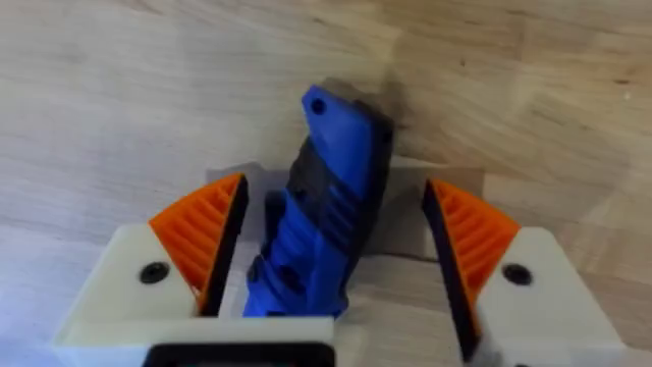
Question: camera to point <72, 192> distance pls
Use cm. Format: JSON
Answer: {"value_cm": 22.3}

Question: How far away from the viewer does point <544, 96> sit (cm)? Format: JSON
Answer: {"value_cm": 18.7}

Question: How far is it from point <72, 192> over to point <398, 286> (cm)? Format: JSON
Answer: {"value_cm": 20.5}

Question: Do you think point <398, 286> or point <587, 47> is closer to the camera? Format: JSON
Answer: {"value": "point <587, 47>"}

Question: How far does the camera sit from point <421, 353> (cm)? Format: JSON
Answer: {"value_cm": 24.1}

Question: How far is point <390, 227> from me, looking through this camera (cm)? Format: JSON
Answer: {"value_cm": 21.5}

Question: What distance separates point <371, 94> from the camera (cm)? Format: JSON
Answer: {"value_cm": 19.3}

